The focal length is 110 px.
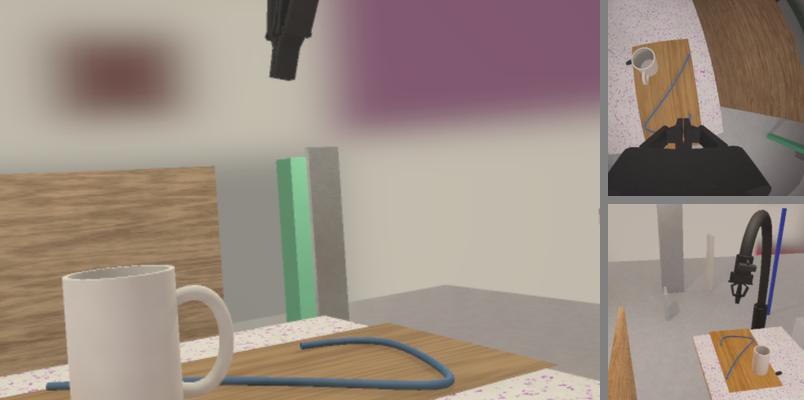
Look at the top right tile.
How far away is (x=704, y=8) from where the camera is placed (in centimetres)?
96.6

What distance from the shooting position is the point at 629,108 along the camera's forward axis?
0.35m

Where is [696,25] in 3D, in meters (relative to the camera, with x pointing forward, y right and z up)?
(0.429, -0.025, 0.315)

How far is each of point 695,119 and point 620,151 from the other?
1.109ft

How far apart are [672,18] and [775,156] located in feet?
8.93

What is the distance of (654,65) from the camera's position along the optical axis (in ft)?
1.00

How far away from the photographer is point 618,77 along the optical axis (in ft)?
1.09

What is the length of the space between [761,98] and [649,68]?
609 mm

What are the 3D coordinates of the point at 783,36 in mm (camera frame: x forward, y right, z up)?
(389, 362, 278)

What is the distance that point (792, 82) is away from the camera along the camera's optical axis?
1.357 feet

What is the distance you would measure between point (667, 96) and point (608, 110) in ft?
0.82

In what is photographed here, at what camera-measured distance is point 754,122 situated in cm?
166.1

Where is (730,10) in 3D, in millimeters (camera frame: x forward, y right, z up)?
(650, 208, 620)

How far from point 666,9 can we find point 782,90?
0.65 meters

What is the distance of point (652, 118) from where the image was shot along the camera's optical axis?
37.6cm

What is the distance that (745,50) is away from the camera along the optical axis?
26.34 inches

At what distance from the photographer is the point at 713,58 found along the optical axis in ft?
3.78
